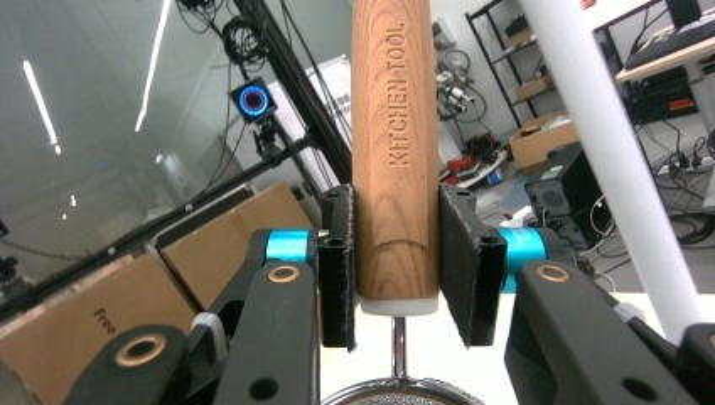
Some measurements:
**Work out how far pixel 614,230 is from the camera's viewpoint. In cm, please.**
155.9

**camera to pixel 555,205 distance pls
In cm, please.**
153.1

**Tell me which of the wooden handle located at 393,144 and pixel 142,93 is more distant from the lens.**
pixel 142,93

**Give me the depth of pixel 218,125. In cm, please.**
277.4

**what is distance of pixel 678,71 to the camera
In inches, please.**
84.3

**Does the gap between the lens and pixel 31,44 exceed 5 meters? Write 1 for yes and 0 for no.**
0

